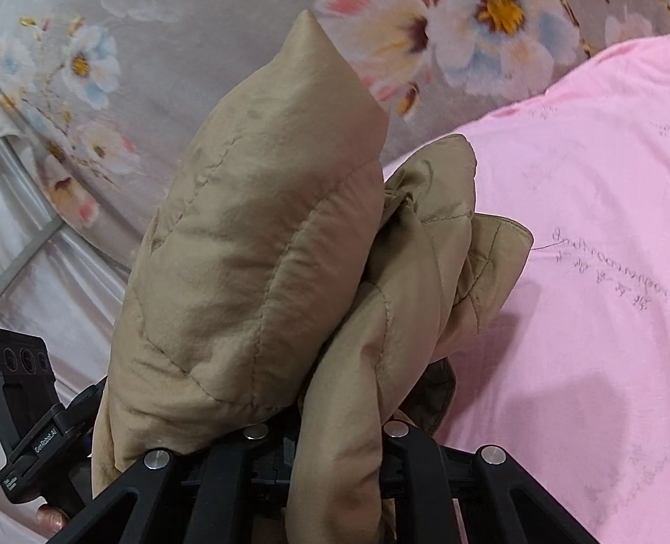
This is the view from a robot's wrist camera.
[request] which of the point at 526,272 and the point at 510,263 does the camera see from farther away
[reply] the point at 526,272
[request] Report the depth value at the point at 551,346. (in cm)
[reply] 16.6 centimeters
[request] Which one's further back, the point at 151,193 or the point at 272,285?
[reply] the point at 151,193
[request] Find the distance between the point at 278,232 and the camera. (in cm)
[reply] 6.5 centimeters
